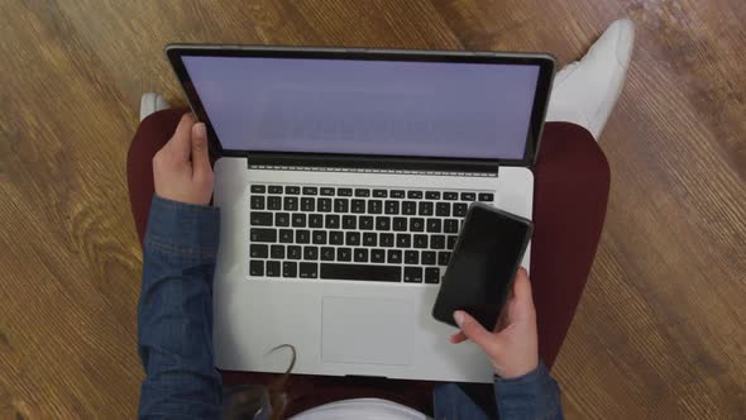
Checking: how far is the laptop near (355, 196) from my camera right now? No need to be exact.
85 centimeters
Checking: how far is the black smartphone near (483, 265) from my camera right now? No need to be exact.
82 centimeters
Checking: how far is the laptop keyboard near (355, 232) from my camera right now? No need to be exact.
86 centimeters
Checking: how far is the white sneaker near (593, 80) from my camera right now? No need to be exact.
102 centimeters
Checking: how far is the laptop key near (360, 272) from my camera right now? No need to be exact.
86 centimeters
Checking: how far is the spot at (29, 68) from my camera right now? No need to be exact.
113 centimeters
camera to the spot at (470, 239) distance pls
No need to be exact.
81 centimeters
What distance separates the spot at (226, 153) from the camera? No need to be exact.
85 centimeters
